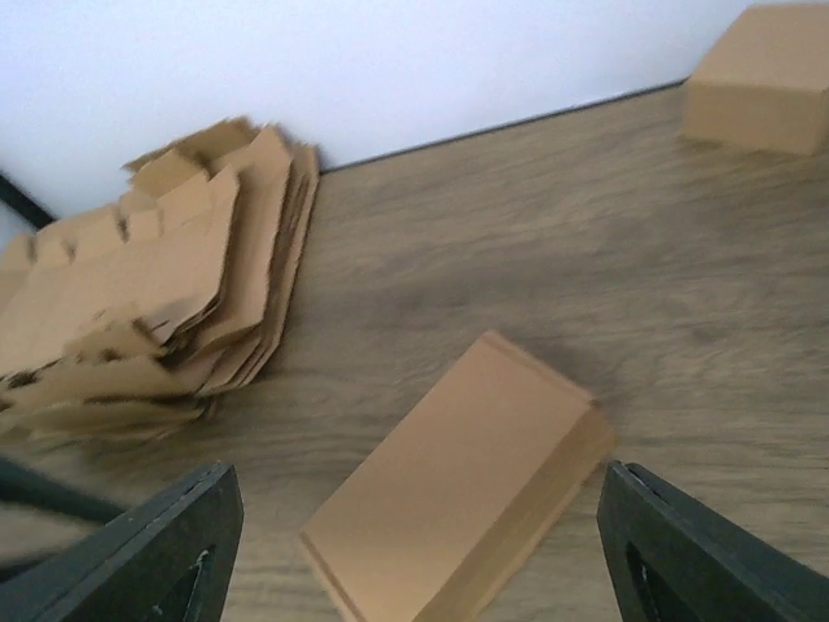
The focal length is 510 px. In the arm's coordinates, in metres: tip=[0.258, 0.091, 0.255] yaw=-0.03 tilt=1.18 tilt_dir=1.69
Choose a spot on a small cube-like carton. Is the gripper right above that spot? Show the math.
Small cube-like carton: at (764, 78)
Spot straight below the gripper: below the image
Offset right in the image ≈ 0.220 m
Offset up in the image ≈ 0.354 m
Image right, in the arm's axes = (cos(yaw), sin(yaw)) = (cos(-0.03), sin(-0.03)) = (1.000, -0.030)
Image up, in the arm's axes = (-sin(yaw), cos(yaw)) = (0.030, 1.000)
Move = offset right * image right + offset up * image up = 0.220 * (1.000, -0.030) + 0.354 * (0.030, 1.000) = (0.231, 0.347) m
New position = tip + move = (0.258, 0.091) + (0.231, 0.347) = (0.489, 0.438) m
Length of the move = sqrt(0.231^2 + 0.347^2) = 0.417 m
Lined up (within 0.02 m)? 0.417 >= 0.02, so no
